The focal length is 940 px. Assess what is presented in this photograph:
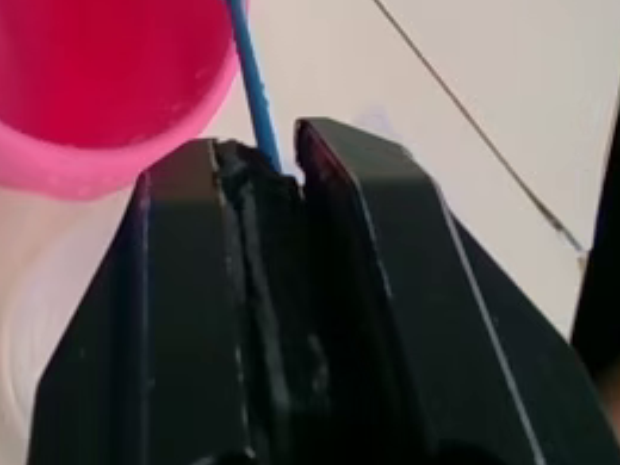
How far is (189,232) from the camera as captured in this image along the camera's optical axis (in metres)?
0.070

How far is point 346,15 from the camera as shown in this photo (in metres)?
0.417

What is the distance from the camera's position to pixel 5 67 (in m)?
0.264

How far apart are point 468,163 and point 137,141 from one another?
0.277 meters

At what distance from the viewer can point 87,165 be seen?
19.8 cm

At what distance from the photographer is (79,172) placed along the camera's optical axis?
196 mm

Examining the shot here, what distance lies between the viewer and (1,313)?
0.271 m

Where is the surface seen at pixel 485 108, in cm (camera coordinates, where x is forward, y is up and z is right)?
(49.1, 6.4, 8.9)

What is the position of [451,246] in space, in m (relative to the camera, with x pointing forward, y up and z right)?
(0.071, -0.001, 0.010)

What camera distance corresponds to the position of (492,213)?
1.568ft

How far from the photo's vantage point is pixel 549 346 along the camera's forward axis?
0.068 m

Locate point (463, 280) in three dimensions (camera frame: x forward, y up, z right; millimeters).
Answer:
(68, -3, 11)

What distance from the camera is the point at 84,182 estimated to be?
19.9 centimetres
